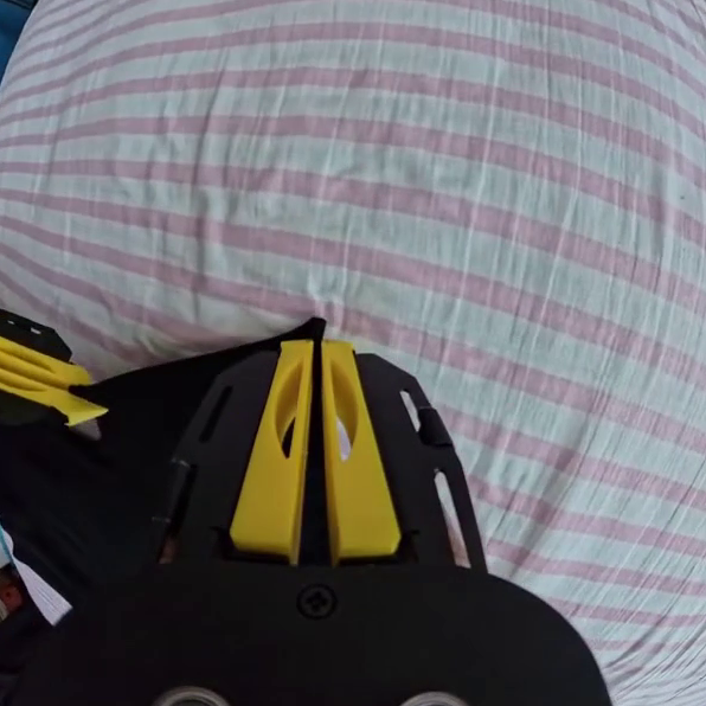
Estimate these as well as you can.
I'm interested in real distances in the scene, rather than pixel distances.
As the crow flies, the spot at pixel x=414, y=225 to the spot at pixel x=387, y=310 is six centimetres.
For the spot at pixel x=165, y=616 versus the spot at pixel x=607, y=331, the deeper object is the spot at pixel x=607, y=331.
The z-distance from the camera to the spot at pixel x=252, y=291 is twenty-six centimetres.
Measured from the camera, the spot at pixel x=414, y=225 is twenty-two centimetres away.
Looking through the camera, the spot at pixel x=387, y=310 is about twenty-four centimetres away.
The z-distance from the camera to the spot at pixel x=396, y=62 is twenty centimetres.
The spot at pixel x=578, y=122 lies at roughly seventeen centimetres from the camera.
